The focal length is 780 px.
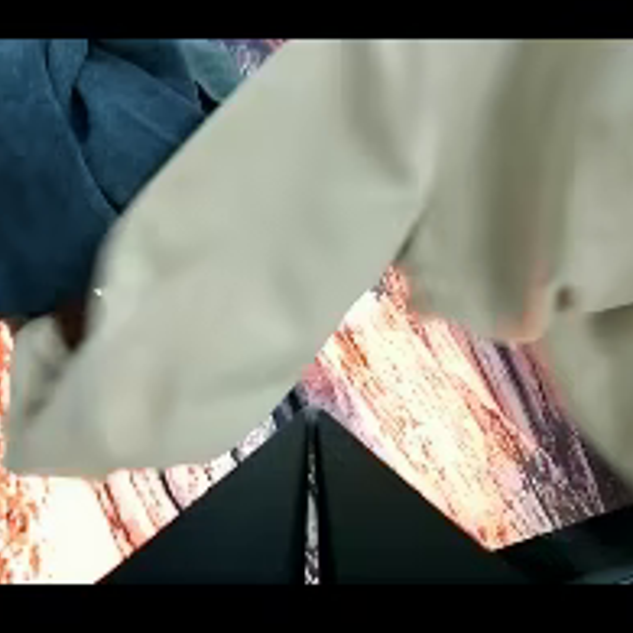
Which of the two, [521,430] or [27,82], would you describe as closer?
[27,82]

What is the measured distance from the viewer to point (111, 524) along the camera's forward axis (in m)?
0.53

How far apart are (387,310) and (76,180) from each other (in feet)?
1.01

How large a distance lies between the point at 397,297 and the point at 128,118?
0.30 m

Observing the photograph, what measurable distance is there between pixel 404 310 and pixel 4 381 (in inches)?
12.78

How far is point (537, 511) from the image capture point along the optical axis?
0.63 metres

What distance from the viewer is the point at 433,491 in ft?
2.00

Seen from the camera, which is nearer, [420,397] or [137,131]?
[137,131]

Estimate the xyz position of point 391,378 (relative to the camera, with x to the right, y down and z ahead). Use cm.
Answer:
(6.1, 5.1, 64.0)

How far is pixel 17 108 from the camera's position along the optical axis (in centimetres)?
42.9

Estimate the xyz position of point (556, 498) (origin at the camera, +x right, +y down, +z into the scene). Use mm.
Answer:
(197, 149, 645)

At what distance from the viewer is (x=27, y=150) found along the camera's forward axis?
0.43 metres

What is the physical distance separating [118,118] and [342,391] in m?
0.28

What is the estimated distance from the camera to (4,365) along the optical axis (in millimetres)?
537

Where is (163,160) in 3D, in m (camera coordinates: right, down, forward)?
(-0.090, -0.092, 0.460)

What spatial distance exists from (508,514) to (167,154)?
1.270ft

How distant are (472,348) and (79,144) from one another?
379mm

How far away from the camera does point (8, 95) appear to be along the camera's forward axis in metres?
0.43

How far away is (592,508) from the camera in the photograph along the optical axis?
25.65 inches

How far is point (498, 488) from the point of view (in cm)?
63.1
